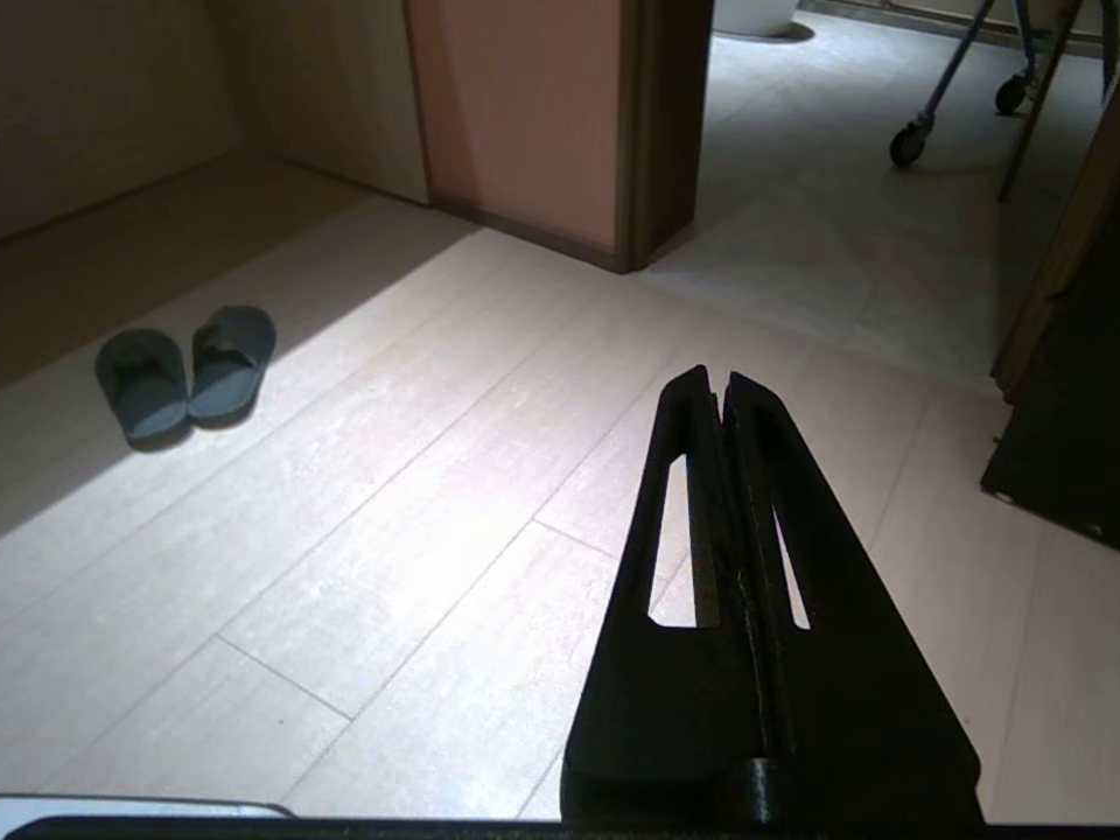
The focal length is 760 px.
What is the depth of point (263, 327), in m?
1.196
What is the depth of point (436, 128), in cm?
143.1
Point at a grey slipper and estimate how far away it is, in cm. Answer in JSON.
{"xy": [233, 342], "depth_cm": 114.4}
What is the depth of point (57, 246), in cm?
134.5
